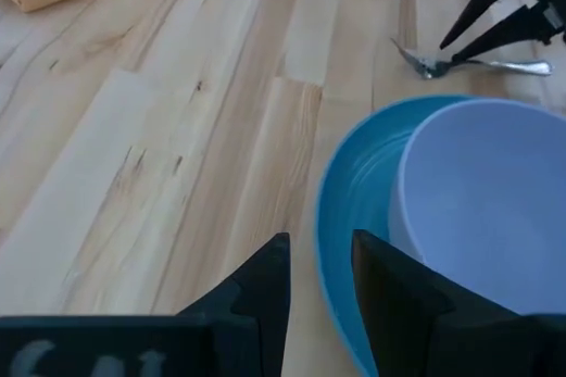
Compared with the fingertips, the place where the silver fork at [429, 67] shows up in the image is higher.
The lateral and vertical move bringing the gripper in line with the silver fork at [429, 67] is 127 mm right and 47 mm up.
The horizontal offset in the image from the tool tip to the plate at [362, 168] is 43 mm right.
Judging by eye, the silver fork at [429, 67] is 340 mm from the camera.
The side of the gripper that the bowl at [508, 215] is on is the right.
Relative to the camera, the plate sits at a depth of 251 mm.
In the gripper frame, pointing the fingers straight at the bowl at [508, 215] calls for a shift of 140 mm right and 44 mm down.
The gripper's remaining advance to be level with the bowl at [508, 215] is 119 mm.
